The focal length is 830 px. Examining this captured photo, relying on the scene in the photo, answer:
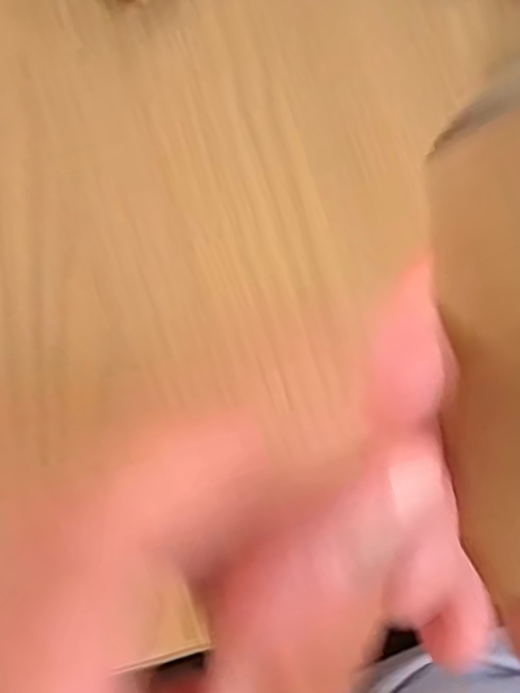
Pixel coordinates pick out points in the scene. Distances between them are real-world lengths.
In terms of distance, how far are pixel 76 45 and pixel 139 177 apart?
0.057 meters

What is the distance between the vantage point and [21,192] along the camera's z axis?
0.311m

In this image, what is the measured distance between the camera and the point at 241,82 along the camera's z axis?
0.323 metres

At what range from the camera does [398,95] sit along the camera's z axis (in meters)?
0.318

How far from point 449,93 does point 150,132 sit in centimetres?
10.9

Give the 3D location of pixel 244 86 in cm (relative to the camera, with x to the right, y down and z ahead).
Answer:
(-0.5, -9.1, 32.3)

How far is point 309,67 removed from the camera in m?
0.324

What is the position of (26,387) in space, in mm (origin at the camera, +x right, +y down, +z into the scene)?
(-78, 15, 284)

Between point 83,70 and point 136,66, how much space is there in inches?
0.75

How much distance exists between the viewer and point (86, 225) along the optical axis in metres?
0.306

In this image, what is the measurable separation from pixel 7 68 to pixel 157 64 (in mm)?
54

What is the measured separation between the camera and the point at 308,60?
0.326 meters

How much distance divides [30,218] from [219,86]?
0.274ft

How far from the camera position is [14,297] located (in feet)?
0.974

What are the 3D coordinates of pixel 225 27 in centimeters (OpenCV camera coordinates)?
(-1.2, -11.3, 33.1)

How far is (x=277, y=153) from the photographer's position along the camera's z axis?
31.4cm

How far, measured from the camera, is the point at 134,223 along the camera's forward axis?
0.306 m

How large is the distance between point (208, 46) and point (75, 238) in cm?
8.7
